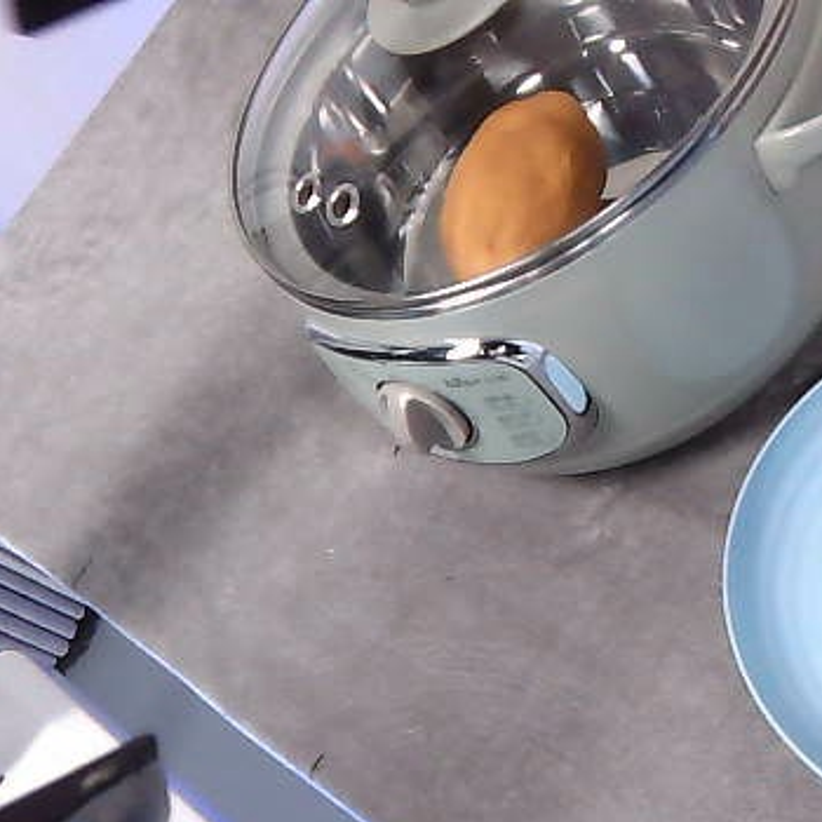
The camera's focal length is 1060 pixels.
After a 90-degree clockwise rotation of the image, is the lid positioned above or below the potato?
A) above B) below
A
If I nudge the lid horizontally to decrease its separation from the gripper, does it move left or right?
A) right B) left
A
